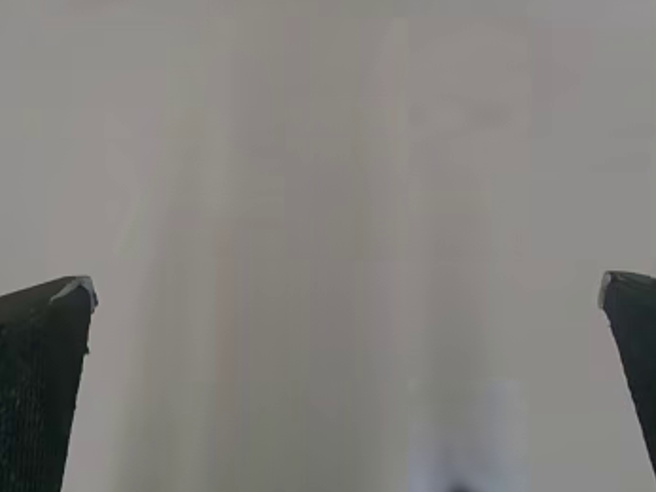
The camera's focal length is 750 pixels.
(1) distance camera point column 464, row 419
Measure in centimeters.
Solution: 21.0 cm from the camera.
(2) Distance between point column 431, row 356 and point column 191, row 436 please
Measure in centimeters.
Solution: Close to 7.4 cm.
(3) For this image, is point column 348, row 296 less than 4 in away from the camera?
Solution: No
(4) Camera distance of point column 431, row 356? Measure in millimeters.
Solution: I'd say 222 mm.
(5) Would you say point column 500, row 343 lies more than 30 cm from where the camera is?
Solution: No
